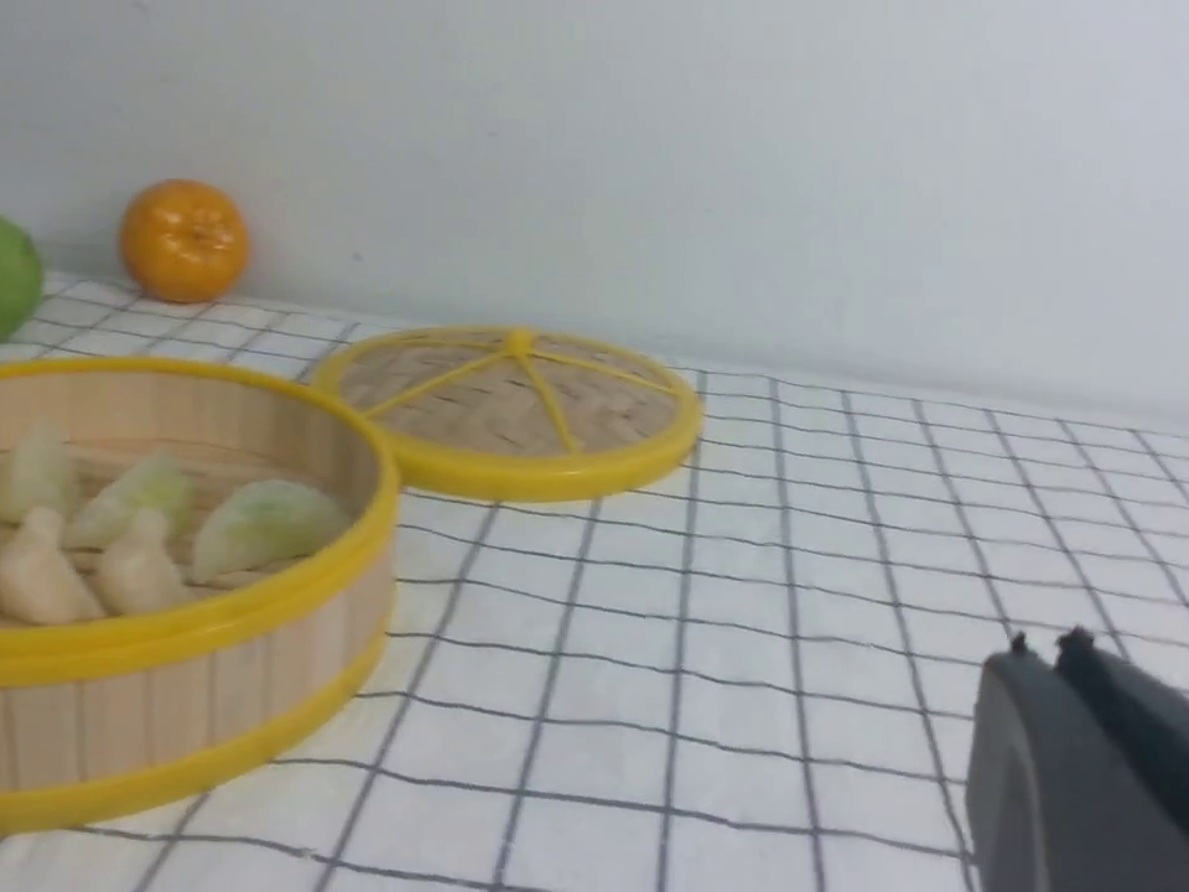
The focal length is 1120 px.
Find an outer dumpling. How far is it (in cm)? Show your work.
Pixel: (280, 518)
Edges: (194, 542), (336, 502)
Span in the image = sqrt((336 - 194)^2 + (542 - 502)^2) = 148 px
True span: about 5.4 cm
Distance from the camera = focal length * true span / span in the image = 1120 * 5.4 / 148 = 40.9 cm
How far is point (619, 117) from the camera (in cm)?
68.3
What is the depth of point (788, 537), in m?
0.545
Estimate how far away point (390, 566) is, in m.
0.416
